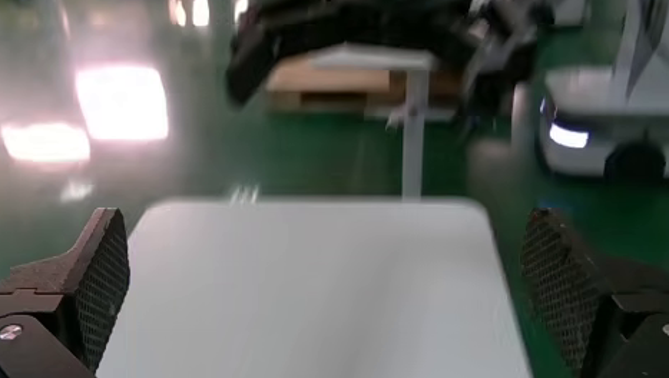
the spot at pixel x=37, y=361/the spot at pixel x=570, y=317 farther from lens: spot at pixel x=570, y=317
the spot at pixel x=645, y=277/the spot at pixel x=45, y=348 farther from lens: spot at pixel x=645, y=277
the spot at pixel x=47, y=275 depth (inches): 4.8
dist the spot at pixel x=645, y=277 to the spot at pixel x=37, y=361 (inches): 4.5
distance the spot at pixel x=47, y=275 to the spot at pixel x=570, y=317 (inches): 4.3
